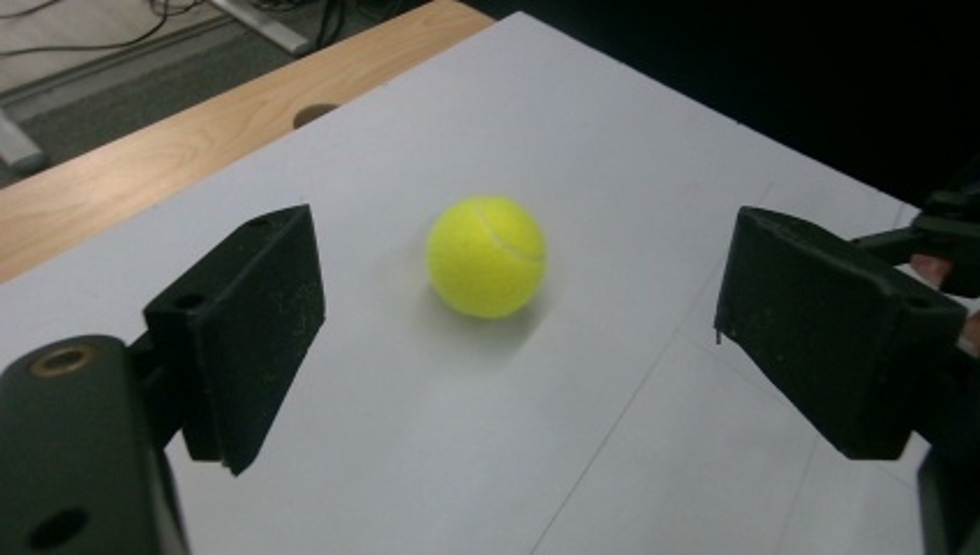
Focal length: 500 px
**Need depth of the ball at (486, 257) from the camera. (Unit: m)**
The ball at (486, 257) sits about 0.250 m away.

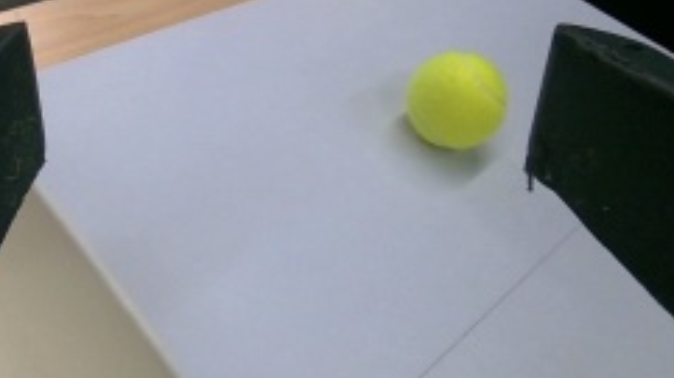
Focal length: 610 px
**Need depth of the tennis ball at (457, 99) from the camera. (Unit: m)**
The tennis ball at (457, 99) sits about 0.391 m away.

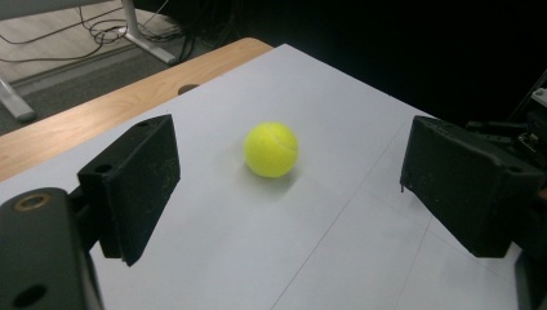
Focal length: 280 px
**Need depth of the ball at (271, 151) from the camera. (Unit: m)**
The ball at (271, 151) sits about 0.313 m away.

